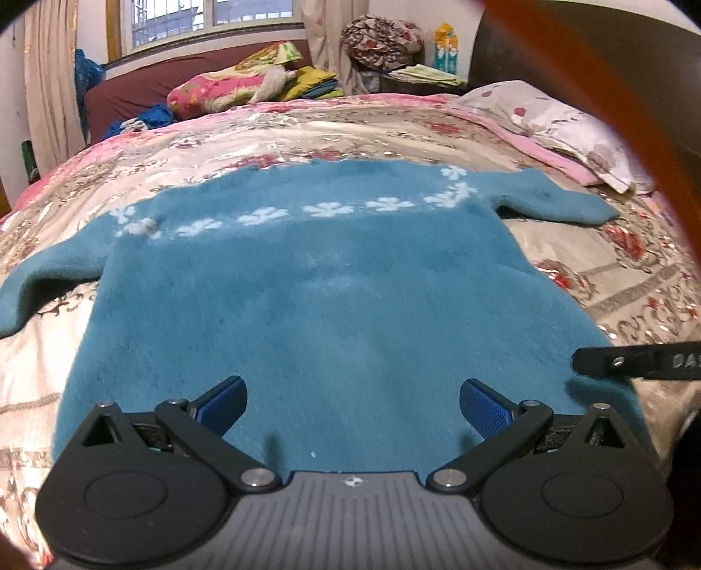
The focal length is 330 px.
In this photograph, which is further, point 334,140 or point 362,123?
point 362,123

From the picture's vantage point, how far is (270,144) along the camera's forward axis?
0.602 m

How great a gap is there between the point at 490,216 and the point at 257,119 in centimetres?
74.8

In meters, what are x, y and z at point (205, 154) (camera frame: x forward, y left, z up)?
(0.578, 0.308, 0.312)

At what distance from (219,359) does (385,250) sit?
0.171 m

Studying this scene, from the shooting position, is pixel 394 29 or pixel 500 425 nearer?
pixel 500 425

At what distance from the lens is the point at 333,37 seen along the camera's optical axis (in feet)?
5.278

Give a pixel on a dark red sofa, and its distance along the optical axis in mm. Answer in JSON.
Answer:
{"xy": [175, 83], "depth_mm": 1471}

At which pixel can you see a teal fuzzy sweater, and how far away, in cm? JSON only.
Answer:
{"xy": [333, 303], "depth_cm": 24.3}

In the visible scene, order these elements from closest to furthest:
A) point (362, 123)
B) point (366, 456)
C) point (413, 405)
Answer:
point (366, 456), point (413, 405), point (362, 123)

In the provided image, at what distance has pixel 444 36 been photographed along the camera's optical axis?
1431 mm

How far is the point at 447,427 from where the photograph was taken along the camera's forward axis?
172 mm

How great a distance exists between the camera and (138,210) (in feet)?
1.146

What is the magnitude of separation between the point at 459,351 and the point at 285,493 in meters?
0.178

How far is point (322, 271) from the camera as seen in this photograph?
27.0cm

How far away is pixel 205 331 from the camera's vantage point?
21.8cm

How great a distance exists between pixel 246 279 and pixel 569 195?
0.513 meters

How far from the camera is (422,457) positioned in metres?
0.159

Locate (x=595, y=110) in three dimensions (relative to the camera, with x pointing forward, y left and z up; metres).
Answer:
(0.782, -0.875, 0.708)
